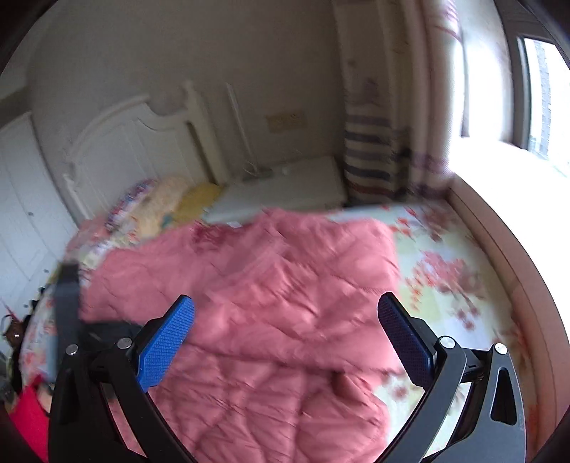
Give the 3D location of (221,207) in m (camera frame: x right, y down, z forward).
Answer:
(-0.259, -0.113, 0.854)

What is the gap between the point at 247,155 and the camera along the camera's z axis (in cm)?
103.4

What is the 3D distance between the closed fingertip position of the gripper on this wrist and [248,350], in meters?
0.11

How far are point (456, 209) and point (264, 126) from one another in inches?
34.79

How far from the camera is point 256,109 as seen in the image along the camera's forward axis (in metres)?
0.89

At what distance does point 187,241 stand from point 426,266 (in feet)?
1.38

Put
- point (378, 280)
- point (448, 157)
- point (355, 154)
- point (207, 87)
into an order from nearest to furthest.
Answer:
1. point (378, 280)
2. point (448, 157)
3. point (355, 154)
4. point (207, 87)

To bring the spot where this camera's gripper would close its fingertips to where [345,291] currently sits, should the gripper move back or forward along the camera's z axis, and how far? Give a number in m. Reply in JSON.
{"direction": "forward", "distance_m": 0.081}

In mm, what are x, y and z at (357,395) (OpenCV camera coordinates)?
(58, 130, 136)

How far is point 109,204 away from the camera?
1.27 m

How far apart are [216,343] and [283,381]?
88 millimetres

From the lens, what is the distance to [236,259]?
33.4 centimetres

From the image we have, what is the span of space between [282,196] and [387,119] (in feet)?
1.49

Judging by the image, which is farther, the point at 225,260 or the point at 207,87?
the point at 207,87

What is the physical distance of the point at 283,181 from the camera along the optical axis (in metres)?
0.88

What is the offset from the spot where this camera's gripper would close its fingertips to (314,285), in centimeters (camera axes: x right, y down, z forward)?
(2.9, 1.6, 10.0)

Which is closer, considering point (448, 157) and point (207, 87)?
point (448, 157)

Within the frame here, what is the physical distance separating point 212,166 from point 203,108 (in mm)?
307

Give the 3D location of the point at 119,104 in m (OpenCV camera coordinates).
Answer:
(-0.931, -0.731, 0.792)

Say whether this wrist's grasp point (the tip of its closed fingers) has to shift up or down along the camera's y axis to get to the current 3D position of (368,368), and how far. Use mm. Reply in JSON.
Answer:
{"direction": "down", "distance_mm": 74}

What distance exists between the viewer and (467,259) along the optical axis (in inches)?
9.35

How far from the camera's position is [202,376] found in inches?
7.59

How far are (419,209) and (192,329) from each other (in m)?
0.40

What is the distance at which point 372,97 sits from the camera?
542 millimetres

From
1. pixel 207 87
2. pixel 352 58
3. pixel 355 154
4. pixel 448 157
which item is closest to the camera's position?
pixel 448 157

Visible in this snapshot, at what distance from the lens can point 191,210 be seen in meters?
0.92

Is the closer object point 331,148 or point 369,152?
point 369,152
